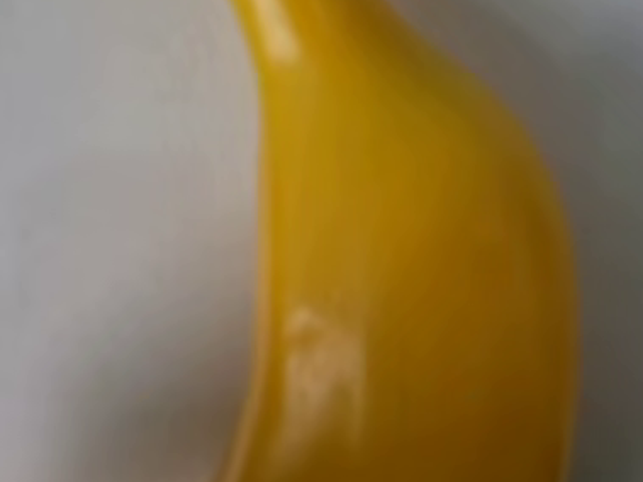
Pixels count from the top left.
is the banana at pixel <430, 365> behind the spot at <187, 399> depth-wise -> No.
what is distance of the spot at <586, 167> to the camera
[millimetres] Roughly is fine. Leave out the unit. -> 127
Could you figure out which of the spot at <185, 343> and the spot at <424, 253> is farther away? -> spot at <185, 343>
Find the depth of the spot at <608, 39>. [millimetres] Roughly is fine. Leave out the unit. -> 124
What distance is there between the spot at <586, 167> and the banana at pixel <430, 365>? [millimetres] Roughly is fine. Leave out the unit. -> 33
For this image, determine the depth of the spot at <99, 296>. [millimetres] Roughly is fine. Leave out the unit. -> 132
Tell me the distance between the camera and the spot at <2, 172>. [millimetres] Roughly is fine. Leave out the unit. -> 128
